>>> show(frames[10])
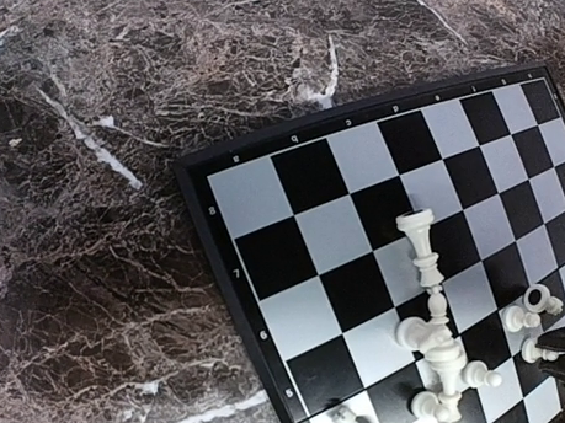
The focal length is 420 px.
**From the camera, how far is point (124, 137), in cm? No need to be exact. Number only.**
21

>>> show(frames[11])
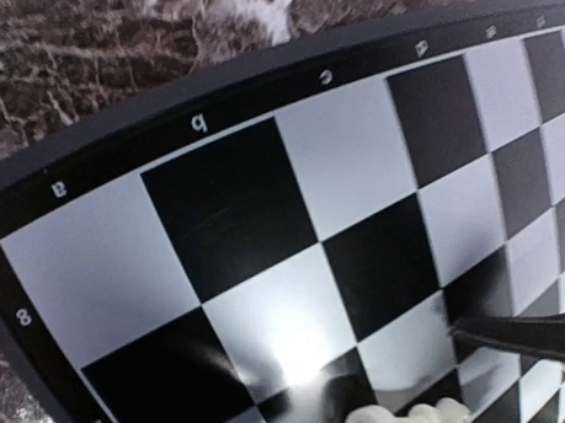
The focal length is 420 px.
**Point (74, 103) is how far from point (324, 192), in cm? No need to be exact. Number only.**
6

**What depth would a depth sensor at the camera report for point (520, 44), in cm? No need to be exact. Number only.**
12

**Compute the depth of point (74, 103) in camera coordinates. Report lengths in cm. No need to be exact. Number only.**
9

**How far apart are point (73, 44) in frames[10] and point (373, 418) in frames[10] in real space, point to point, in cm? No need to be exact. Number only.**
27

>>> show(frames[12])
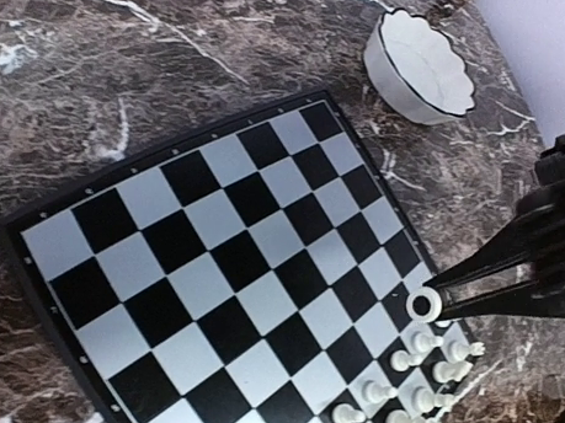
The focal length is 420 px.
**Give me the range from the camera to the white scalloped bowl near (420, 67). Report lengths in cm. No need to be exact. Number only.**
46

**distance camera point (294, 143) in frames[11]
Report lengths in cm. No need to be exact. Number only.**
9

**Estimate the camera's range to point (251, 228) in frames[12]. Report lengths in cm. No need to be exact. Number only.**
28

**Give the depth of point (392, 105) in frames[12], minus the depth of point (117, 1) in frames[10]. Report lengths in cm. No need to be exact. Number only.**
19

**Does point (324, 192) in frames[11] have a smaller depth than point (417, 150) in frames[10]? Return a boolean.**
True

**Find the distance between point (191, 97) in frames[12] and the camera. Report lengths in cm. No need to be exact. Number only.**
31

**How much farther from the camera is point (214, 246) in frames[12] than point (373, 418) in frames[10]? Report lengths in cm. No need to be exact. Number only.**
7

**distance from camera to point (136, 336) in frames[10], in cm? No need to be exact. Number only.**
20

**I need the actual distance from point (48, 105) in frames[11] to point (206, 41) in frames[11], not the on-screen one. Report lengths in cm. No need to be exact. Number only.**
4

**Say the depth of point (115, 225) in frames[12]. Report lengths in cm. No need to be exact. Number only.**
24

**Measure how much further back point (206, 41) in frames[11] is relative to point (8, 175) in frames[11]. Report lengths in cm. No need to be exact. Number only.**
3

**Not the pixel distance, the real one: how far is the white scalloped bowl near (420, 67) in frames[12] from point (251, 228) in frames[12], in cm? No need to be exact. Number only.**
31

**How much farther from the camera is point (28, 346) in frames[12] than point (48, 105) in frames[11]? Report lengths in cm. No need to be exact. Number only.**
12

